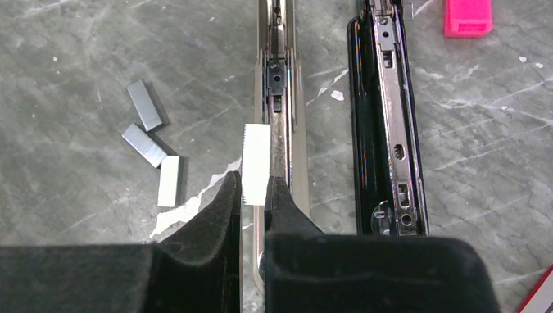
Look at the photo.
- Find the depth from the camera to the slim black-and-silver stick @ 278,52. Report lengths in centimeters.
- Roughly 22 centimeters from the viewpoint.
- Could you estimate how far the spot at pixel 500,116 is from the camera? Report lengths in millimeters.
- That's 223 millimeters.
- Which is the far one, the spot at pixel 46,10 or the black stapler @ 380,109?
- The more distant is the spot at pixel 46,10.
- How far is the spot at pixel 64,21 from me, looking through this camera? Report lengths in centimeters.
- 26 centimeters or so.
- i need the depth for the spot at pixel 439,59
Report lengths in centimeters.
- 23 centimeters.
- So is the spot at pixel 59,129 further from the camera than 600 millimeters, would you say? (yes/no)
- no
